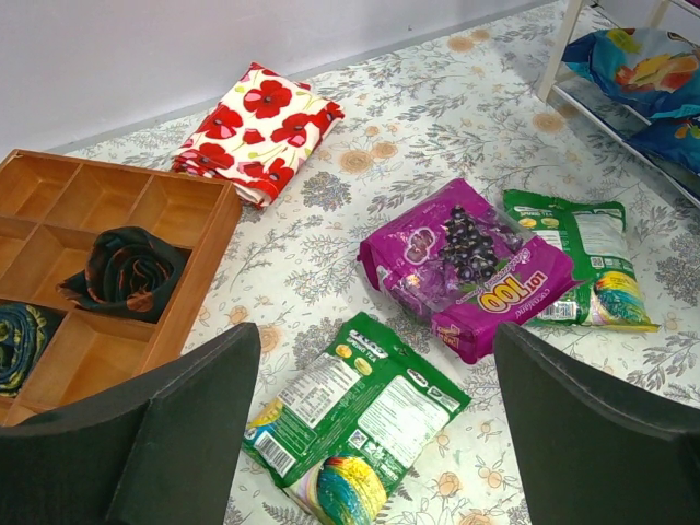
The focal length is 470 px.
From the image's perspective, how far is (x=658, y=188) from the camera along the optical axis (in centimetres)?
53.5

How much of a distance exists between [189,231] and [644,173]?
543 millimetres

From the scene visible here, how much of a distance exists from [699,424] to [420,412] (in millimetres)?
342

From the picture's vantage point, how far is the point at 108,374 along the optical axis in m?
0.45

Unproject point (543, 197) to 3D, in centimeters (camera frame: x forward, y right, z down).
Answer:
(50.8, 21.5, -7.2)

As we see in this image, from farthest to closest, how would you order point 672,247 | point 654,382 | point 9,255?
point 9,255
point 672,247
point 654,382

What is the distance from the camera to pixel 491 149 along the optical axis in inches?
22.97

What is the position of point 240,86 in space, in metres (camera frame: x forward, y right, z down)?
(0.613, -0.139, -0.224)

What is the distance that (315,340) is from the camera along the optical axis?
0.46 meters

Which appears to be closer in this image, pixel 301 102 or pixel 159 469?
pixel 159 469

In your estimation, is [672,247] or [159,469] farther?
[672,247]

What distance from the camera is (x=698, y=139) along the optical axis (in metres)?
0.49

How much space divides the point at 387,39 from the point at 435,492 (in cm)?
63.4

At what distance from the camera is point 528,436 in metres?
0.11

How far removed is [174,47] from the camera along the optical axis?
602 mm

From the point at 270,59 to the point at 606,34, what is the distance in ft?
1.44

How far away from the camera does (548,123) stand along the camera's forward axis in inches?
23.82

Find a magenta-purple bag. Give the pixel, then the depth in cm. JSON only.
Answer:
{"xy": [468, 264], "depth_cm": 42.9}
